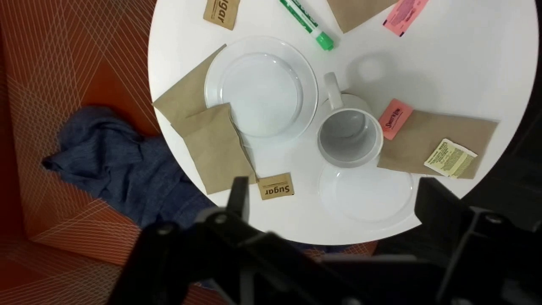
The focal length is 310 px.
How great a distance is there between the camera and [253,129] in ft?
1.75

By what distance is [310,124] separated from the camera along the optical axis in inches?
20.68

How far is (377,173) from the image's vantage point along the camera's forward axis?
1.789ft

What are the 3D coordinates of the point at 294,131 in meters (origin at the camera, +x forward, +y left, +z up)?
(0.531, -0.036, 0.037)

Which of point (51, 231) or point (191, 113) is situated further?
point (51, 231)

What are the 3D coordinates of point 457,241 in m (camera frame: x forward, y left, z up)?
(0.126, -0.074, -0.036)

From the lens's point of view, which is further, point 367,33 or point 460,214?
point 367,33

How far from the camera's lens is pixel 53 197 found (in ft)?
3.20

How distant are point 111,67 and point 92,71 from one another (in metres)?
0.05

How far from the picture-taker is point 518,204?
51.17 inches

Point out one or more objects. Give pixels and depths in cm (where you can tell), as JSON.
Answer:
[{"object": "mug", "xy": [347, 137], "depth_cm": 50.7}, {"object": "clear plate", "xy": [260, 92]}]

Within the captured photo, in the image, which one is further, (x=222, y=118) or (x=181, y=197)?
(x=181, y=197)

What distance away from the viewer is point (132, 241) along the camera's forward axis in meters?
1.01

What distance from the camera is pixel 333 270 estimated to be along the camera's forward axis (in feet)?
0.27

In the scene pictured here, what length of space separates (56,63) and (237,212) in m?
0.91

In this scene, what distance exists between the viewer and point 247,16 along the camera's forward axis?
464 mm

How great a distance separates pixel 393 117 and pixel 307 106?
0.14m

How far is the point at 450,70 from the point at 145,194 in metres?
0.78
